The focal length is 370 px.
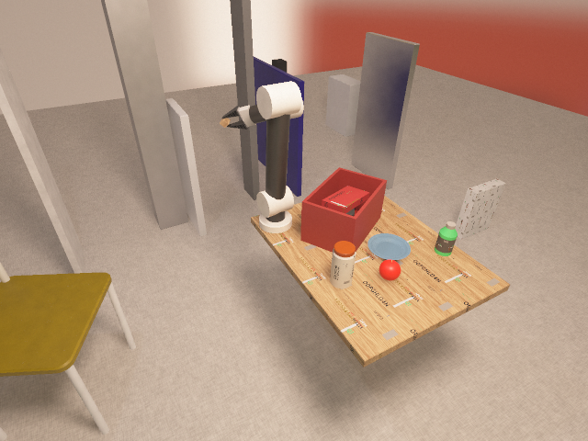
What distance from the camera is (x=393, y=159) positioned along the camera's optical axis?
9.246 ft

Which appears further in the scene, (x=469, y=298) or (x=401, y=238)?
(x=401, y=238)

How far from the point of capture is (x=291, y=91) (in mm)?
1119

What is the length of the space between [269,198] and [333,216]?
0.806 ft

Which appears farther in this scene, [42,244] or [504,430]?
[42,244]

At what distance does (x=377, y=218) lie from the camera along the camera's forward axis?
57.50 inches

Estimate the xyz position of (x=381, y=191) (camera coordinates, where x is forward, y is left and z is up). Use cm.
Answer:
(139.0, -32.7, 10.8)

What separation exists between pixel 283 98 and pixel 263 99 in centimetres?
6.5

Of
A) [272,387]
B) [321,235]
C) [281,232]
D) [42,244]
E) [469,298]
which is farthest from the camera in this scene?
[42,244]

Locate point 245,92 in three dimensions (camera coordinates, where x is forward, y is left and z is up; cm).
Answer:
(237.3, 30.7, 81.5)

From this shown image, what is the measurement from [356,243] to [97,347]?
1.33 metres

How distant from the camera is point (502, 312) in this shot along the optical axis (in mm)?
1955

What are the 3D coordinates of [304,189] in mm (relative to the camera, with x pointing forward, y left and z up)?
(2958, -84, 244)

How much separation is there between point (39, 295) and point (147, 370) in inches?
21.90

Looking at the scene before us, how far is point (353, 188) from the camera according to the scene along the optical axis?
1.42 m

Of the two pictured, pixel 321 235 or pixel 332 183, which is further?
pixel 332 183

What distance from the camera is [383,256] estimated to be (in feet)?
4.23

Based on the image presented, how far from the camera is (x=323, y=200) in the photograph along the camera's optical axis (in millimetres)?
1318

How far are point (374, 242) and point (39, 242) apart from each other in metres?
2.18

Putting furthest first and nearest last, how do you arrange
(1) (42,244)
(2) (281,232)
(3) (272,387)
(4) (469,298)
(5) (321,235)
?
(1) (42,244)
(3) (272,387)
(2) (281,232)
(5) (321,235)
(4) (469,298)

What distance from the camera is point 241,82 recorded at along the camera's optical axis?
239.4cm

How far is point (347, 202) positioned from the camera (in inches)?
51.53

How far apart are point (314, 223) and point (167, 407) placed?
0.98 m
